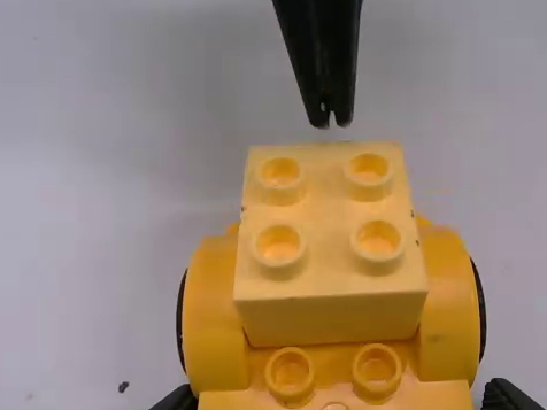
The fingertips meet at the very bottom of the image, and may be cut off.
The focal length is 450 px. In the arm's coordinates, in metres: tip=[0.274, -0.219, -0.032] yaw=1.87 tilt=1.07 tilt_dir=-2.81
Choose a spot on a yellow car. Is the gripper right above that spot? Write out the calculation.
Yellow car: at (334, 394)
Spot straight below the gripper: (344, 407)
Offset right in the picture ≈ -0.001 m
Offset up in the picture ≈ -0.002 m
Picture right, in the arm's axes = (cos(yaw), sin(yaw)) = (cos(1.87), sin(1.87)) = (-0.295, 0.956)
Picture up, in the arm's axes = (-sin(yaw), cos(yaw)) = (-0.956, -0.295)
Move = offset right × picture right + offset up × picture up = -0.001 × (-0.295, 0.956) + (-0.002) × (-0.956, -0.295) = (0.002, 0.000) m
New position = tip + move = (0.274, -0.219) + (0.002, 0.000) = (0.276, -0.219) m
Length of the move = √(0.002² + 0.000²) = 0.002 m
Lined up (within 0.02 m)? 0.002 < 0.02, so yes
